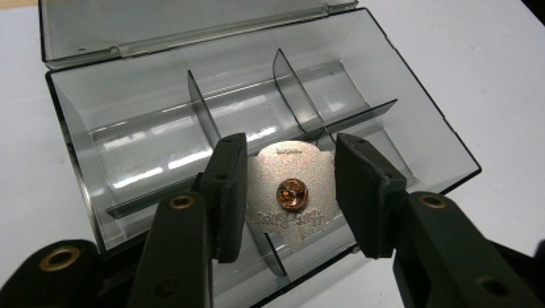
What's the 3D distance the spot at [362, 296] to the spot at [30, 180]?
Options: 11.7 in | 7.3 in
7.3 in
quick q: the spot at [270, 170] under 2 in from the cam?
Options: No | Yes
No
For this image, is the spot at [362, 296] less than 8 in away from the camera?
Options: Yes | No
Yes
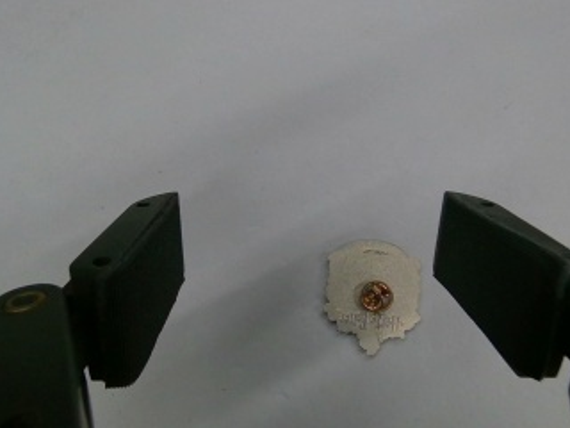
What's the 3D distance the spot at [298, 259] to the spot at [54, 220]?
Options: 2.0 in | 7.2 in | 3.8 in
3.8 in
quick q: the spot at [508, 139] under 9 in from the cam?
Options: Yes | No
Yes
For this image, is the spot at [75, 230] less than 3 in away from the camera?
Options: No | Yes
No
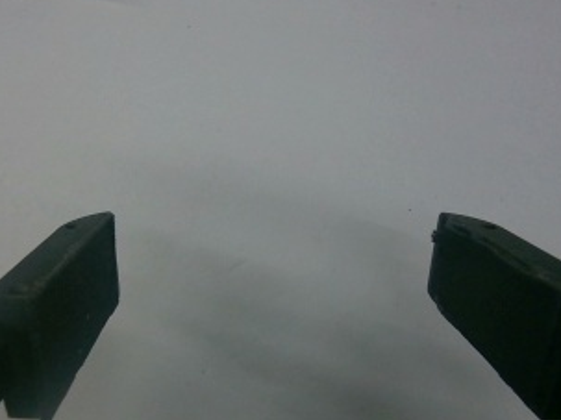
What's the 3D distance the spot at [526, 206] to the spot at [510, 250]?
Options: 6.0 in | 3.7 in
3.7 in
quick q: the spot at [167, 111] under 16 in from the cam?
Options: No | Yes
Yes
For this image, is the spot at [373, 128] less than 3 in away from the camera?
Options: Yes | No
No
